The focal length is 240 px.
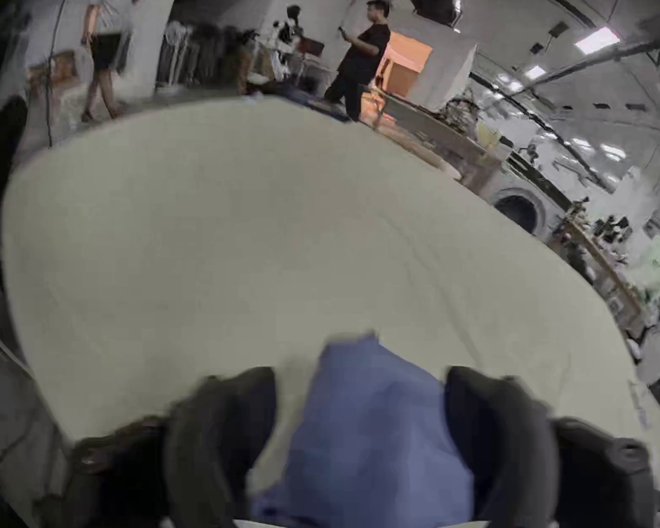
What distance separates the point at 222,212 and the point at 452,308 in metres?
0.327

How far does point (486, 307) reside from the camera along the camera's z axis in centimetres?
32.9

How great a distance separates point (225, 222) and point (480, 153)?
5.197 feet

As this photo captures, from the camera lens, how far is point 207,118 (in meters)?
0.454

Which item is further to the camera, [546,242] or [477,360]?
[546,242]

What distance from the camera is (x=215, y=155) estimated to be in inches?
13.89

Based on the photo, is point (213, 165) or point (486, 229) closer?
point (213, 165)

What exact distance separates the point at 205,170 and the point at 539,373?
0.616m

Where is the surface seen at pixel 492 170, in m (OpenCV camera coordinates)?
(1.011, -0.599, 1.194)

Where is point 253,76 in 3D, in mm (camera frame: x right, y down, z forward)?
(-1219, -2736, 2726)

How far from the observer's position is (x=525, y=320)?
0.346 metres

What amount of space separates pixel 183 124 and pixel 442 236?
59.6cm

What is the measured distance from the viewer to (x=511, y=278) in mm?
438

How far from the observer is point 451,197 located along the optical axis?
65.9cm

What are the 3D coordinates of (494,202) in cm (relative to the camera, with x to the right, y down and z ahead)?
(106.1, -40.5, 127.6)

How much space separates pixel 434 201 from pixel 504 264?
23.8cm

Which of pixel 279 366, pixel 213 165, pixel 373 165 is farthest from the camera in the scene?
pixel 373 165

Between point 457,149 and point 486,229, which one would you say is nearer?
point 486,229

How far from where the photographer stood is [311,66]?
13.322 feet

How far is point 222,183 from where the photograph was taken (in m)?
0.309

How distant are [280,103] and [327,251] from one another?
2.375ft

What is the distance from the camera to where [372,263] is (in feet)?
1.006

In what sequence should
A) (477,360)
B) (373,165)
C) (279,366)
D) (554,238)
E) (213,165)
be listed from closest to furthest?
1. (279,366)
2. (477,360)
3. (213,165)
4. (373,165)
5. (554,238)
